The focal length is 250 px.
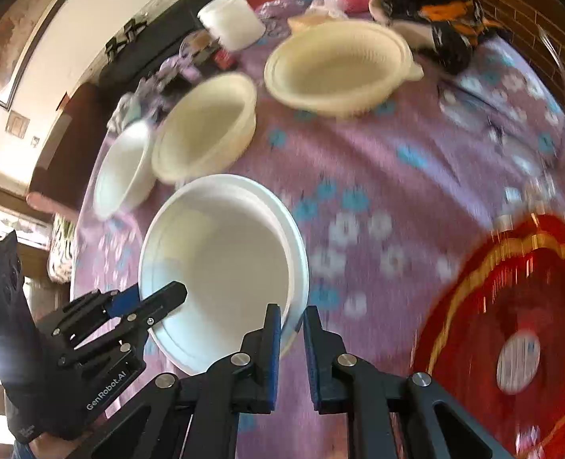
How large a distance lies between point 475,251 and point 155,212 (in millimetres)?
338

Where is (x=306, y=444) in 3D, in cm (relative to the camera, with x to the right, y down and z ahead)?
(1.8, 17.0, 13.9)

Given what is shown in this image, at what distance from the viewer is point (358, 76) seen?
22.2cm

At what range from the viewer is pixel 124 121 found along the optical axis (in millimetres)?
453

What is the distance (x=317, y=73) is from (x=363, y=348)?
28.2cm

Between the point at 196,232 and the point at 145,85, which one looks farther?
the point at 145,85

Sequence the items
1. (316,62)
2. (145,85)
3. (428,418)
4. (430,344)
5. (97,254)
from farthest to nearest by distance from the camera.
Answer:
(145,85), (97,254), (316,62), (430,344), (428,418)

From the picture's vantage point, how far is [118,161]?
331mm

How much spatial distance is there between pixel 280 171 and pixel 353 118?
87 mm

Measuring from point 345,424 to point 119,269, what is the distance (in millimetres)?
354

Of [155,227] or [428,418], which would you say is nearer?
[428,418]

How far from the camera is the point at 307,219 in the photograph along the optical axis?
20.2 cm

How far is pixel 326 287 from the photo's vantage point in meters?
0.179

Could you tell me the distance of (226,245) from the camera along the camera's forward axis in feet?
0.567

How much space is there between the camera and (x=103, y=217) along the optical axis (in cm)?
27.5

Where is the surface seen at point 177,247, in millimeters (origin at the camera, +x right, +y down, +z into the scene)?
(-82, 13, 177)

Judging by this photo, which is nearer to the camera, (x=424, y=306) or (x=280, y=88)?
(x=424, y=306)

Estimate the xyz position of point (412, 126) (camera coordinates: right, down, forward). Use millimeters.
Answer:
(114, -94, 182)

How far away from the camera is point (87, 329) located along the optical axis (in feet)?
0.445

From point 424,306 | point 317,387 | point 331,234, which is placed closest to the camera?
point 317,387

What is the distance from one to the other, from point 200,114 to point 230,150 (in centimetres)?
11.0

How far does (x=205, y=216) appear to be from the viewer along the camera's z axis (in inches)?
6.72

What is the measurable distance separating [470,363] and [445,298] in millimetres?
68
